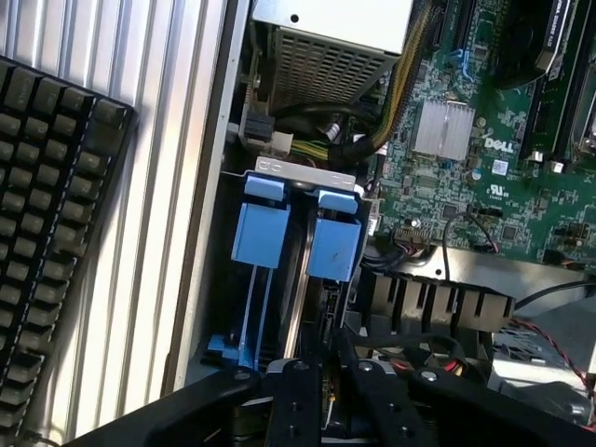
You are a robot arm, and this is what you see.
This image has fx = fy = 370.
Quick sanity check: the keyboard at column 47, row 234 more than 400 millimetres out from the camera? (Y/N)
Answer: N.
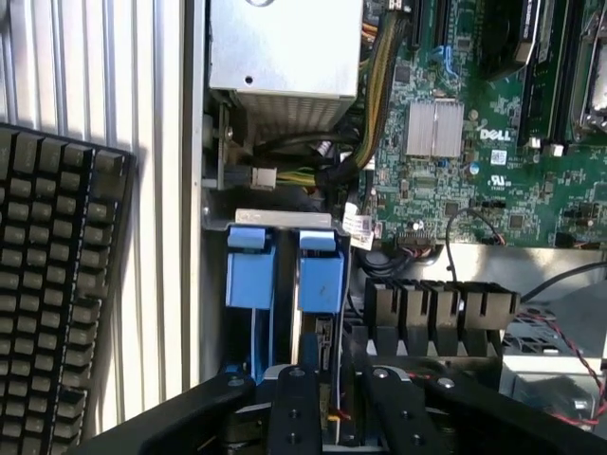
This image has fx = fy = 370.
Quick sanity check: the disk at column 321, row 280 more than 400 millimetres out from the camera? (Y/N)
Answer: N.
